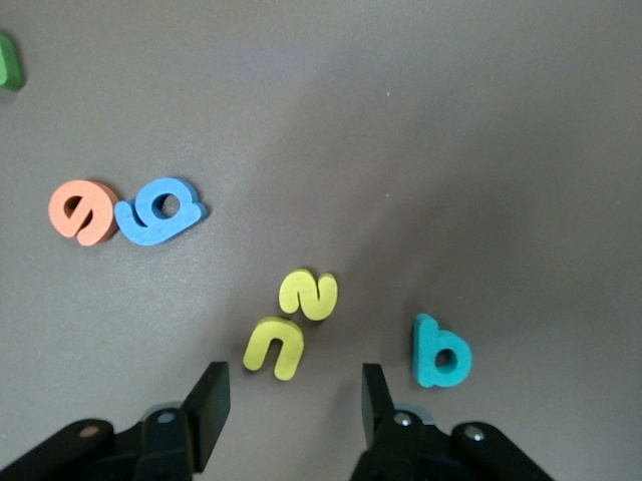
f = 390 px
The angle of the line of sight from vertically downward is 5°.
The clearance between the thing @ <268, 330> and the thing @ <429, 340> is 1.9in.
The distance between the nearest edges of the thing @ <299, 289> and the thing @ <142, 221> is 1.7in.
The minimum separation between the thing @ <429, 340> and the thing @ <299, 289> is 1.4in.
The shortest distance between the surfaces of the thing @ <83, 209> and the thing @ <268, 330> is 2.8in.
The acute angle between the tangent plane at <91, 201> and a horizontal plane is 1°.
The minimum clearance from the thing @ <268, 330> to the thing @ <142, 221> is 2.0in.
